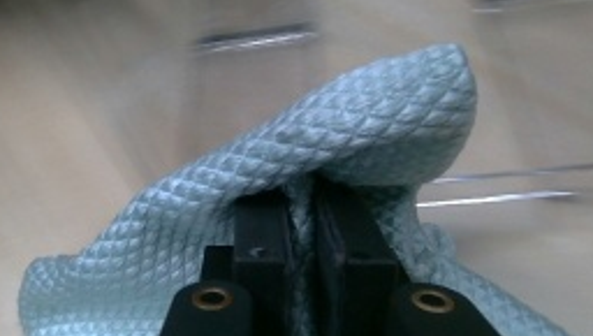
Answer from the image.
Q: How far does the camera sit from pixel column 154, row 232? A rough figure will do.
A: 9cm
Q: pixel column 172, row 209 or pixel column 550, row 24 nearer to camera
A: Pixel column 172, row 209
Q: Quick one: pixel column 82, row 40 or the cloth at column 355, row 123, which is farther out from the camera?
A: Pixel column 82, row 40
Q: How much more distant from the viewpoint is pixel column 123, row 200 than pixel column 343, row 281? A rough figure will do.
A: 8cm
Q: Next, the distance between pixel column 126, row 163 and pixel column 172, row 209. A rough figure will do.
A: 7cm
